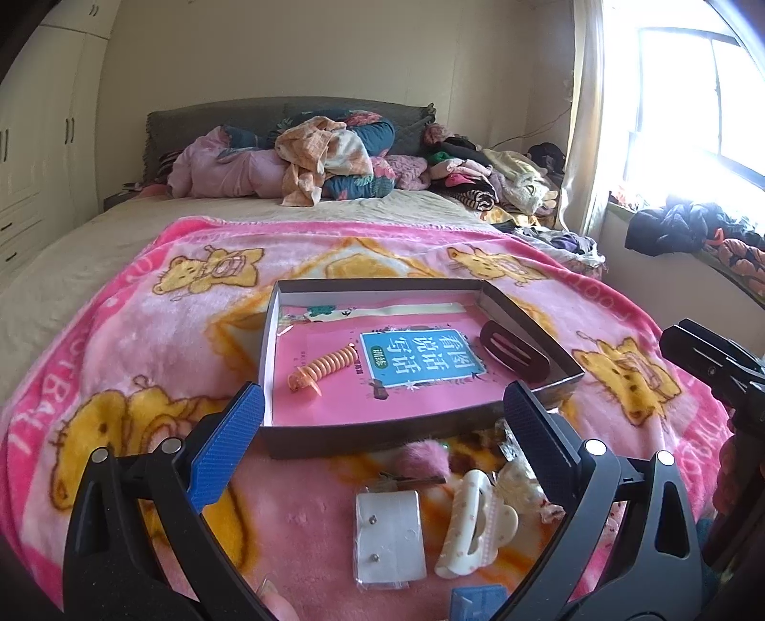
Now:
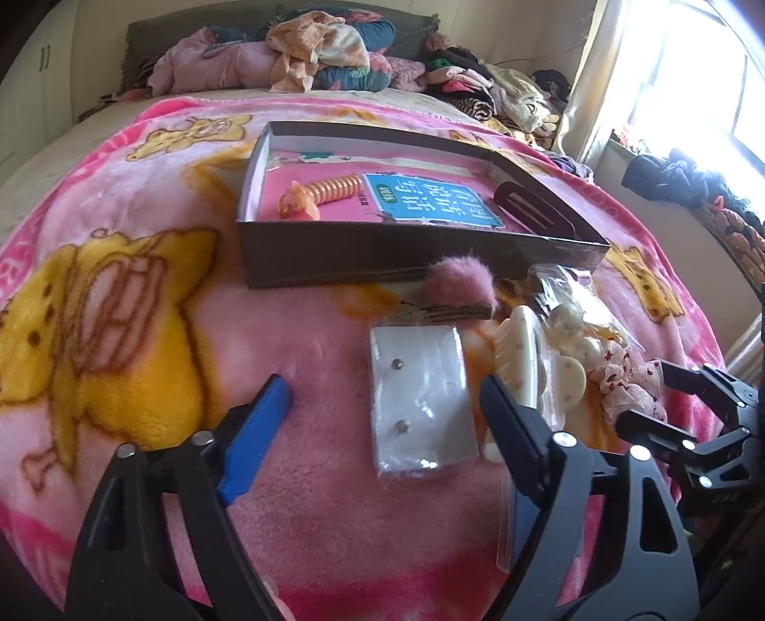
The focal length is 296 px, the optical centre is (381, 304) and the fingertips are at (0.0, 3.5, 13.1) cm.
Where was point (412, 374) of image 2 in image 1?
[382, 526]
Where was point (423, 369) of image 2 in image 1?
[389, 524]
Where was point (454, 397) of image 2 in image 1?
[411, 540]
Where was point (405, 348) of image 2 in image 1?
[378, 509]
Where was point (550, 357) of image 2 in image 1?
[493, 506]
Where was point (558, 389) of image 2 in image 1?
[495, 531]
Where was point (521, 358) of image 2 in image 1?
[463, 514]
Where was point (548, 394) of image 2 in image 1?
[485, 536]
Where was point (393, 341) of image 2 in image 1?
[370, 504]
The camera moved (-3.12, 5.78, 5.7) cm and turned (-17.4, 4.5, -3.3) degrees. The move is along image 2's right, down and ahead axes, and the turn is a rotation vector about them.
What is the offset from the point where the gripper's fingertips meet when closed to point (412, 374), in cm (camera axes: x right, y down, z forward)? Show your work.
In image 1: (382, 526)
Lens distortion: significant, but it mostly cancels in the depth
With the camera's turn undone = (382, 526) rotated by (17.4, -4.5, 3.3) degrees = (352, 408)
Disparity in x = 352 - 412 = -60 px
Pixels from centre = 352 - 381 = -29 px
Depth = (focal length × move right - pixels from centre × move ahead) / disparity = (296 × (-3.12) - (-29) × 5.7) / (-60) = (-923.52 - (-165.3)) / (-60) = -758.22 / (-60) = 12.6 cm
Right of the camera = (x - centre x) × depth / focal length = (412 - 381) × 12.6 / 296 = 1.3 cm
Down from the camera = (y - centre y) × depth / focal length = (374 - 304) × 12.6 / 296 = 3.0 cm
From the fingertips = (right, down, depth) - fingertips = (1.3, 3.0, 12.6) - (0.0, 3.5, 13.1) = (1.3, -0.5, -0.5) cm
Is that point where the fingertips would close? yes
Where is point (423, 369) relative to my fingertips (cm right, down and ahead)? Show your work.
In image 1: (389, 524)
Lens distortion: significant, but it mostly cancels in the depth
With the camera's turn undone = (389, 524) rotated by (17.4, -4.5, 3.3) degrees = (358, 407)
Disparity in x = 358 - 423 = -65 px
Pixels from centre = 358 - 381 = -23 px
Depth = (focal length × move right - pixels from centre × move ahead) / disparity = (296 × (-3.12) - (-23) × 5.7) / (-65) = (-923.52 - (-131.1)) / (-65) = -792.42 / (-65) = 12.2 cm
Right of the camera = (x - centre x) × depth / focal length = (423 - 381) × 12.2 / 296 = 1.7 cm
Down from the camera = (y - centre y) × depth / focal length = (369 - 304) × 12.2 / 296 = 2.7 cm
From the fingertips = (right, down, depth) - fingertips = (1.7, 2.7, 12.2) - (0.0, 3.5, 13.1) = (1.7, -0.8, -0.9) cm
Is that point where the fingertips would close? yes
